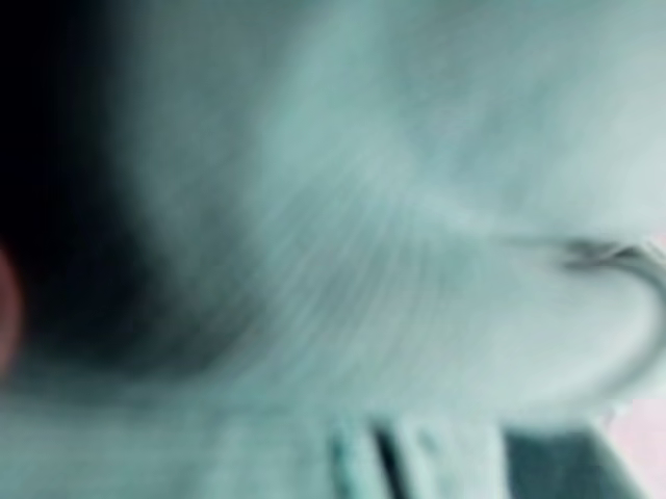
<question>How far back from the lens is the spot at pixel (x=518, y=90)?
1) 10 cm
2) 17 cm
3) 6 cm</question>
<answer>3</answer>
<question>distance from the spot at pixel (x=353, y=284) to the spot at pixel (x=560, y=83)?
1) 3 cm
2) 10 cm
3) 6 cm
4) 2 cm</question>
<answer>3</answer>
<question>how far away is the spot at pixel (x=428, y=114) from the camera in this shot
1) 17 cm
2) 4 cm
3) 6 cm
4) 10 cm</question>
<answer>3</answer>
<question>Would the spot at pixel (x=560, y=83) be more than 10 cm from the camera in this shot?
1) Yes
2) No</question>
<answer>2</answer>
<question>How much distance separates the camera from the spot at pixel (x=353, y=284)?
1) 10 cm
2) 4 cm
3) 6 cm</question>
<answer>3</answer>
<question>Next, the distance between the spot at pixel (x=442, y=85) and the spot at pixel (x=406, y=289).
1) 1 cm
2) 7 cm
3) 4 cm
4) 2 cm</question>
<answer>3</answer>
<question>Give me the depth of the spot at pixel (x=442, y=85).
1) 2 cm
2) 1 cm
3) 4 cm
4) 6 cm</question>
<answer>4</answer>
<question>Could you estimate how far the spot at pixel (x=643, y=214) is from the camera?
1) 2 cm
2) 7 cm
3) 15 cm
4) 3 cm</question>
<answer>2</answer>
